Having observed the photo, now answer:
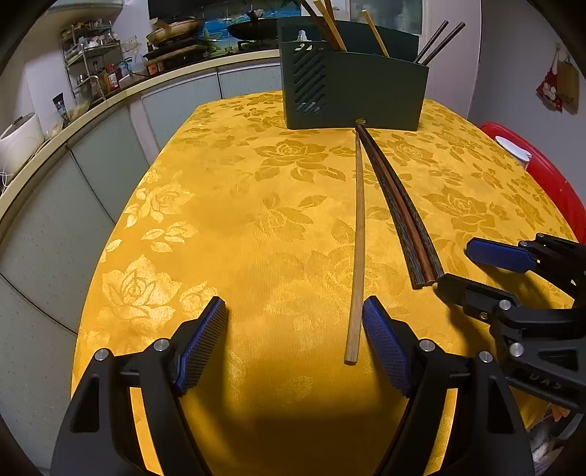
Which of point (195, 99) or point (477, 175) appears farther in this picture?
point (195, 99)

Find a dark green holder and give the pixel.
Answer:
(359, 91)

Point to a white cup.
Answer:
[512, 150]

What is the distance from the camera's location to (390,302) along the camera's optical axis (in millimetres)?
123

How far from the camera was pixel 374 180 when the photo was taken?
7.87 inches

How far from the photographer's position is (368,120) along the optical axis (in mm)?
279

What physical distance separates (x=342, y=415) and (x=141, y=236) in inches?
7.97

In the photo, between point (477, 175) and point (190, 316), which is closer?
point (190, 316)

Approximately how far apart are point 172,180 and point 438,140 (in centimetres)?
38.0

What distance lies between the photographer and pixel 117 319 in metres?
0.119

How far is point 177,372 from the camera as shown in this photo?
2.45 inches

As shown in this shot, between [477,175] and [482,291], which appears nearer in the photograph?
[482,291]

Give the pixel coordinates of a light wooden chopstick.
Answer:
(358, 234)

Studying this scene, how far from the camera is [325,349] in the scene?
0.109 meters

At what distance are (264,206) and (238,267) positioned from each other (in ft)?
0.197

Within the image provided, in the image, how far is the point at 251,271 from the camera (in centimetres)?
14.3

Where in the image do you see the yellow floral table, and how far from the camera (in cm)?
[219,219], 17.6 cm

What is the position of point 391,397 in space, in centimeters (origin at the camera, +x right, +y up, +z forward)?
(5.1, -7.9, 8.8)

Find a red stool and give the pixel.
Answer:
[542, 172]

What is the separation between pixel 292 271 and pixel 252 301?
0.031 meters

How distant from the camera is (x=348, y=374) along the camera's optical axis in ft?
0.325

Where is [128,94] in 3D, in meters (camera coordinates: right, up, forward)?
(-0.725, 0.662, 0.631)
